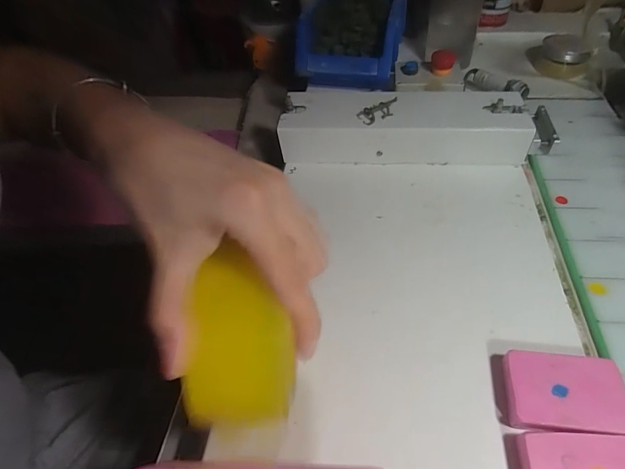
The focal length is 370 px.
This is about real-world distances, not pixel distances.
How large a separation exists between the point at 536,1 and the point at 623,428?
68.7cm

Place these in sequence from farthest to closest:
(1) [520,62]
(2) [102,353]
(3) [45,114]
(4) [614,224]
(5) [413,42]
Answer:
(5) [413,42] → (1) [520,62] → (2) [102,353] → (4) [614,224] → (3) [45,114]

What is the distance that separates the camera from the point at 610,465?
7.47 inches

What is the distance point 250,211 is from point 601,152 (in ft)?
1.27

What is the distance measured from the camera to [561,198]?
1.057 feet

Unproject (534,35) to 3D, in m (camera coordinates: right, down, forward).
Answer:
(0.353, -0.315, 0.542)

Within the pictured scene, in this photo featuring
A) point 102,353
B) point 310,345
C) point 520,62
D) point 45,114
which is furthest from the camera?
point 520,62

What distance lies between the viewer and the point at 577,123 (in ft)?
1.26

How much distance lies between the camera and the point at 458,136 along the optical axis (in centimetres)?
35.3

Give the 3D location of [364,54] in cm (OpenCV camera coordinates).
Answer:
(6.9, -22.9, 46.3)

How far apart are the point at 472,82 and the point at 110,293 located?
0.50m

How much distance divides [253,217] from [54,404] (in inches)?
12.25

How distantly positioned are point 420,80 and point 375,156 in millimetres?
123

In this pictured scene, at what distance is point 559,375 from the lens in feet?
0.73

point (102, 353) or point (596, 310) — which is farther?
point (102, 353)

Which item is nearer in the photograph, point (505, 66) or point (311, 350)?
point (311, 350)

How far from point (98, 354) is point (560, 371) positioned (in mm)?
447

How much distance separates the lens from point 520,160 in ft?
1.18

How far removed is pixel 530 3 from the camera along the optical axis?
587 millimetres

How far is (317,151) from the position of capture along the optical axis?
15.47 inches

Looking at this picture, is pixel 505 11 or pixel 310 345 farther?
pixel 505 11

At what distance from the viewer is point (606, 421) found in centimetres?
20.2

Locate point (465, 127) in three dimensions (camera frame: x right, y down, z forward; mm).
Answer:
(152, -105, 348)
